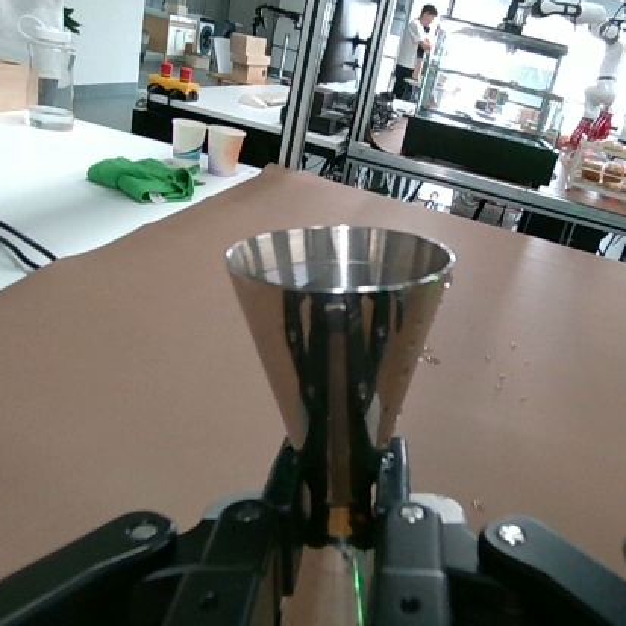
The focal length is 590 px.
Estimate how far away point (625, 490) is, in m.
0.50
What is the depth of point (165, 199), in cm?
95.2
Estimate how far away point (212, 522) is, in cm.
12.2
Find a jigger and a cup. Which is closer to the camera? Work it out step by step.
Jigger: pixel (340, 300), depth ≈ 10.5 cm
Cup: pixel (226, 140), depth ≈ 114.8 cm
Comparison: 10.5 < 114.8
Answer: jigger
